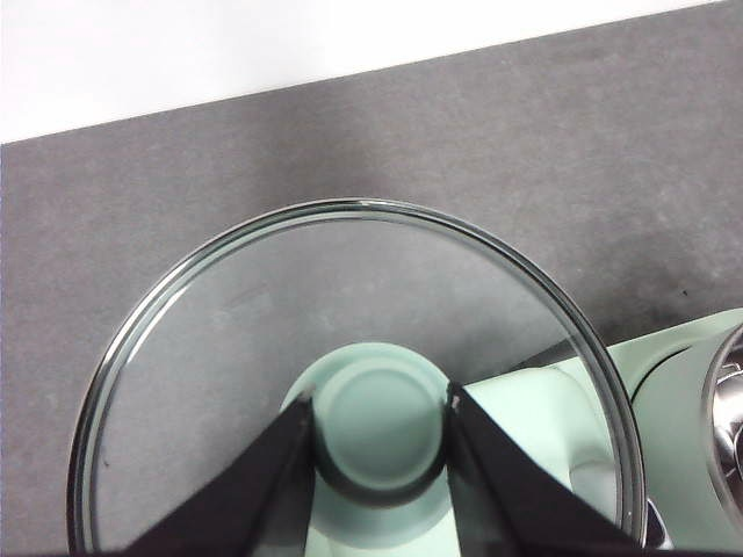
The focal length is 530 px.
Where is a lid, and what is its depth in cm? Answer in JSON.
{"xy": [314, 279], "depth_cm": 39.3}
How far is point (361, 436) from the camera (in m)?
0.107
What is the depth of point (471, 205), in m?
0.455
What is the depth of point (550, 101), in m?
0.501
